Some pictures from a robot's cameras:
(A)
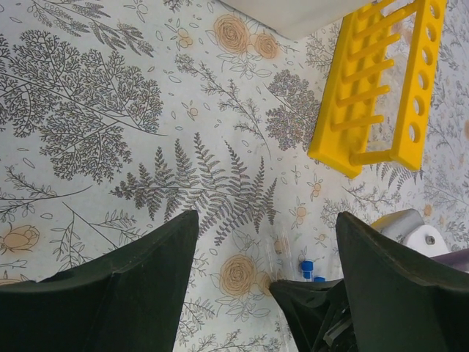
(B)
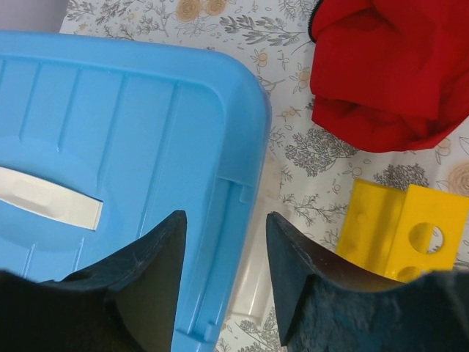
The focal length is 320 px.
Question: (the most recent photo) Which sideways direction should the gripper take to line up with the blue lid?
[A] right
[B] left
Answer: [B] left

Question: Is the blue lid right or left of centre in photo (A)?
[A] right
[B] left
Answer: [A] right

